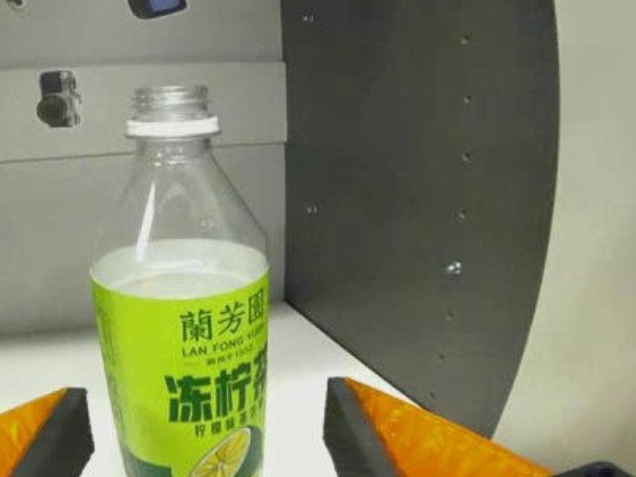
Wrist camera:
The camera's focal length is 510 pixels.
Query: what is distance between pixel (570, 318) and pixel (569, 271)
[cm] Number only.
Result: 2.1
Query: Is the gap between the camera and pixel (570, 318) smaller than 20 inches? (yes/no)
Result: yes
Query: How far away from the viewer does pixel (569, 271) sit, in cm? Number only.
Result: 18.4
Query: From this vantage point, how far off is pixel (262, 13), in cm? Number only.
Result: 36.9
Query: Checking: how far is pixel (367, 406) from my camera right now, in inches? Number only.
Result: 5.3
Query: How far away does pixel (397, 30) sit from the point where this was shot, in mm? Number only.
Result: 258
